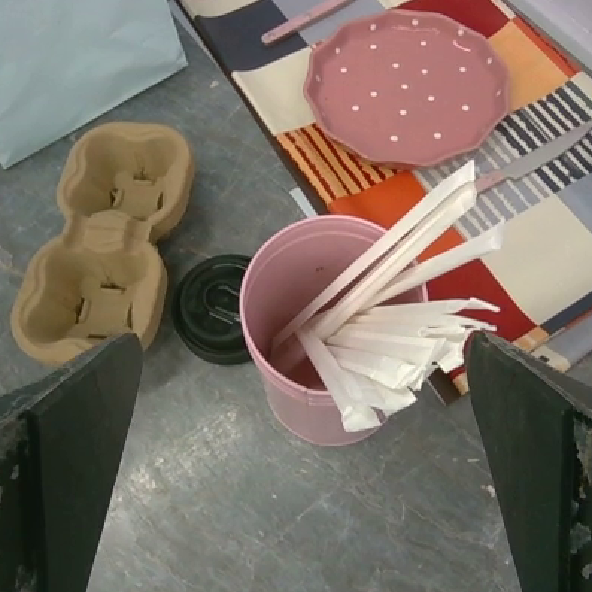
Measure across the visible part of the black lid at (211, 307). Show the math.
Physical size ≈ 8.4 cm
Edge pixels: (211, 258), (211, 361)
Size in the image = 361 - 258 = 103 px
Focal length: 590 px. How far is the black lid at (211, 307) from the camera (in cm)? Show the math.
Depth = focal length × physical size / size in the image = 590 × 8.4 / 103 = 48.1 cm
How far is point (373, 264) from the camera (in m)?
0.34
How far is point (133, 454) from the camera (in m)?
0.44
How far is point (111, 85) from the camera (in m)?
0.57
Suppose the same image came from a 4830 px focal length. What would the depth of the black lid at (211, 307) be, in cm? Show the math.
Depth = focal length × physical size / size in the image = 4830 × 8.4 / 103 = 393.9 cm
